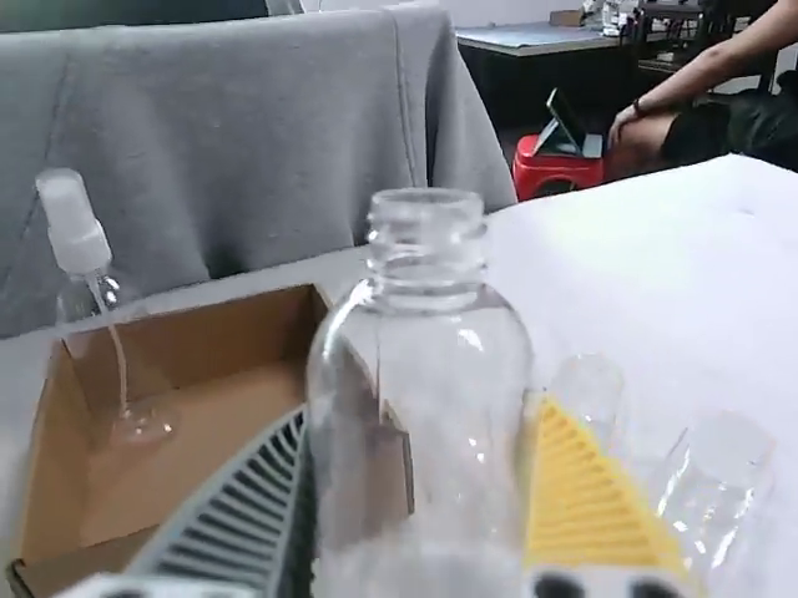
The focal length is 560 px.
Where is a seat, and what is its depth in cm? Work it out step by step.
Pixel: (249, 136)
Endpoints: (194, 25), (258, 268)
Size in the image = √((258 - 194)² + (268 - 25)²) = 251 px
Real size ≈ 19.2 cm
Depth = focal length × real size / size in the image = 560 × 19.2 / 251 = 42.8 cm
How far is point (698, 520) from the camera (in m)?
0.258
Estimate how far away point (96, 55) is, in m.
0.334
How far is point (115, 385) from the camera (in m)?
0.333
